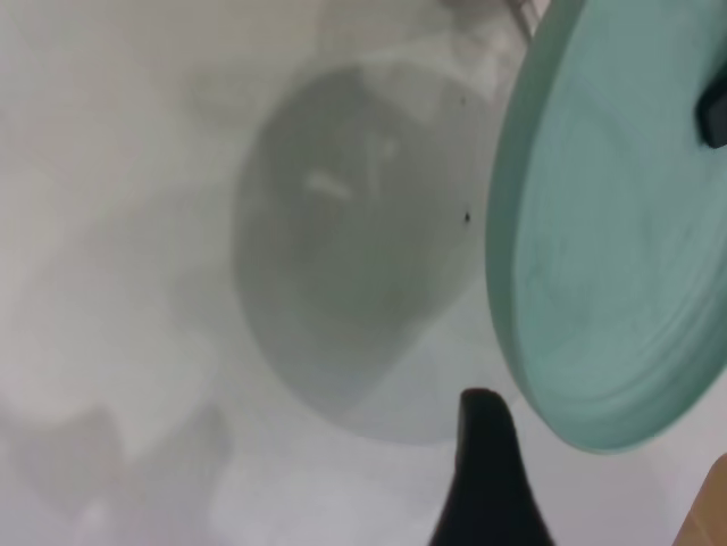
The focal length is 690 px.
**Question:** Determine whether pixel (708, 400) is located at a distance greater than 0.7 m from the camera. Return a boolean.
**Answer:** false

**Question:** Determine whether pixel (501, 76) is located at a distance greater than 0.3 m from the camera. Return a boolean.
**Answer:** true

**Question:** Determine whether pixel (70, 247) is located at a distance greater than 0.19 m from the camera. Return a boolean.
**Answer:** true

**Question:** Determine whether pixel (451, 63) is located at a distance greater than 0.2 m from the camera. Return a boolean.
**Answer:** true

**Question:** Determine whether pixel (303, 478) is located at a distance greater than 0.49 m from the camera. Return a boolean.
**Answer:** false

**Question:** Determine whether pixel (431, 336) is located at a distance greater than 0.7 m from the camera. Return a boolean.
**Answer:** false

